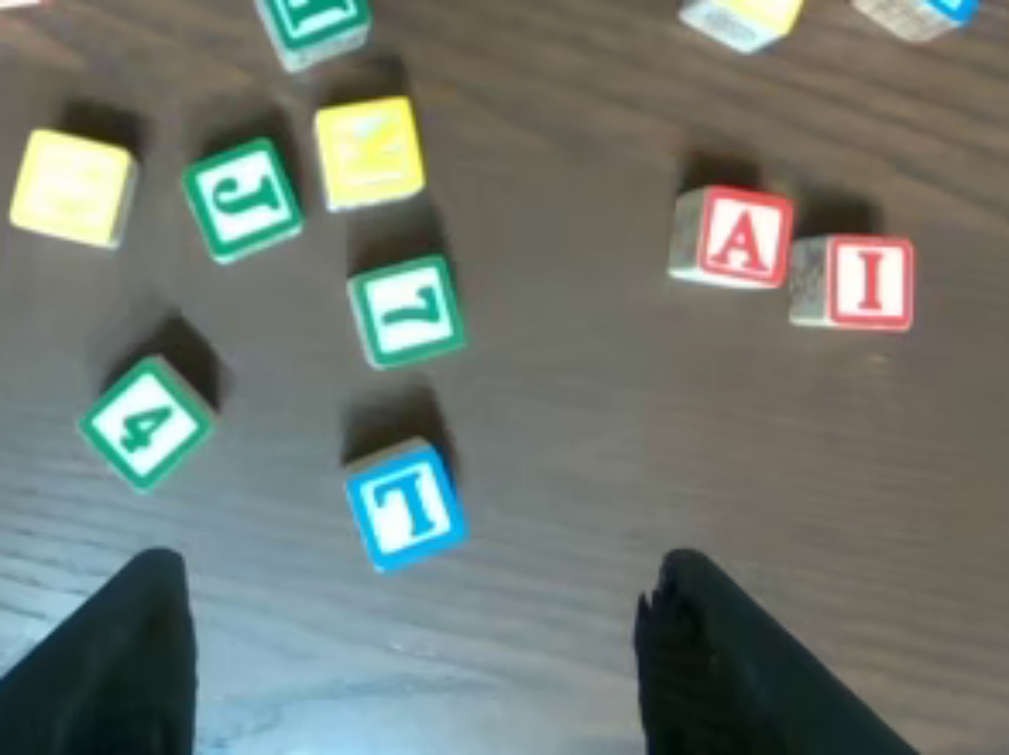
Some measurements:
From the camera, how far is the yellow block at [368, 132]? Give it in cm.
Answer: Depth: 35.2 centimetres.
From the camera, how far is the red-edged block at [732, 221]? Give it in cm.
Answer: Depth: 36.4 centimetres.
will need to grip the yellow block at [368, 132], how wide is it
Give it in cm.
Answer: About 3.0 centimetres, judging by the image.
